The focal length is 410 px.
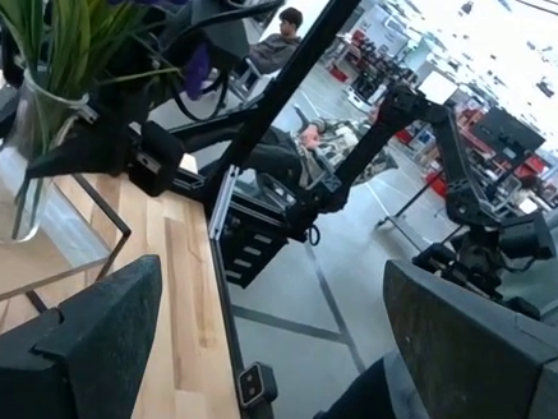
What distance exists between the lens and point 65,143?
12.39 inches

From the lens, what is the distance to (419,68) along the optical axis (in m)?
4.904

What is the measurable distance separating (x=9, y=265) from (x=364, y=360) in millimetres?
2495

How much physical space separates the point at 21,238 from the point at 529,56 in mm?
5184

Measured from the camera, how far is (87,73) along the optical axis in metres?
0.304

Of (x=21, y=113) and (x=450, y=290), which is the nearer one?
(x=450, y=290)

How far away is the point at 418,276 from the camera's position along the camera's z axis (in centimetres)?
9.7

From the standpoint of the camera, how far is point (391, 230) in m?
4.773

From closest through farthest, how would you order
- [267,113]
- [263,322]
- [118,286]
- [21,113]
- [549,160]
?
1. [118,286]
2. [21,113]
3. [267,113]
4. [263,322]
5. [549,160]

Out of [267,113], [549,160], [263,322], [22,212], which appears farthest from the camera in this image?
[549,160]

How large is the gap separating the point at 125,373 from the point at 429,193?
18.864ft

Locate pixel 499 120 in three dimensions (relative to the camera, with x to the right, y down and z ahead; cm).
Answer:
(202.7, -82.1, 398.8)

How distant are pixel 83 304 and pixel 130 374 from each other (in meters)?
0.022

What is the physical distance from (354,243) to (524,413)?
12.600 feet

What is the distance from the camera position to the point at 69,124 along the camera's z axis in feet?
1.046

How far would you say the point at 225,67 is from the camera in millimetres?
384

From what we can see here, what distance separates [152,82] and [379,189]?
5.124 metres

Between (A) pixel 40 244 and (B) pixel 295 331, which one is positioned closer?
(A) pixel 40 244

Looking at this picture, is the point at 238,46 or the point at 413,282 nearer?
the point at 413,282

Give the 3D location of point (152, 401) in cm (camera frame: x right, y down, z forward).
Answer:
(-15.1, 23.0, 48.0)

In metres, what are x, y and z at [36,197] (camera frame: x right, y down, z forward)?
(-0.214, -0.011, 0.345)

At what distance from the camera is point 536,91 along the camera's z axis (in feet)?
14.564

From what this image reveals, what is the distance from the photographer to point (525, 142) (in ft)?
12.833
